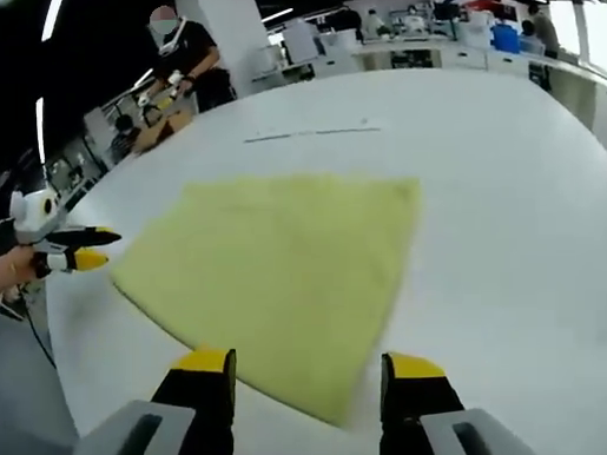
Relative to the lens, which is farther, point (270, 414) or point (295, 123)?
point (295, 123)

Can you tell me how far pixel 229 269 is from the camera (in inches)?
8.90

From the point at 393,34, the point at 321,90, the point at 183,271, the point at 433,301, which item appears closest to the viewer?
the point at 433,301

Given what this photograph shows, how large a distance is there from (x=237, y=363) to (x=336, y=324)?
0.248 feet

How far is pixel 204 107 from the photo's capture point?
1362 millimetres

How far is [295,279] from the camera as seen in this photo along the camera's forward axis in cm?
19.3

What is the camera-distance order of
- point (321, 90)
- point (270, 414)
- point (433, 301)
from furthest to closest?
point (321, 90) → point (433, 301) → point (270, 414)

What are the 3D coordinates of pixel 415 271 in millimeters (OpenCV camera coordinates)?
(81, 32, 167)

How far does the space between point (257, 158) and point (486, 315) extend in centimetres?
39.0

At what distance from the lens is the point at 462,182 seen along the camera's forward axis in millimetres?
220

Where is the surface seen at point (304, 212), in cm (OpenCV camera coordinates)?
(0.1, -1.5, 25.1)

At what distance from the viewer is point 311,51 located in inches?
76.80

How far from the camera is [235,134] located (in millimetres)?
592

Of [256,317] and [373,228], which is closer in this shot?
[256,317]

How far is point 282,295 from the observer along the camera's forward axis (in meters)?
0.187

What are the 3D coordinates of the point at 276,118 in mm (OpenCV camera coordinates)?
(-68, -275, 585)

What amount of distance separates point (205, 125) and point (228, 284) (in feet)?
2.882

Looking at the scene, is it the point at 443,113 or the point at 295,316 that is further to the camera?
the point at 443,113

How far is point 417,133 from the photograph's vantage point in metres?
0.320

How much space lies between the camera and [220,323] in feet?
0.604

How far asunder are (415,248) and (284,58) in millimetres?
2679

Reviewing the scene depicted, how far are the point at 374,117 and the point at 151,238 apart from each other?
1.389 feet

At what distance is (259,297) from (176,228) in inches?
7.81
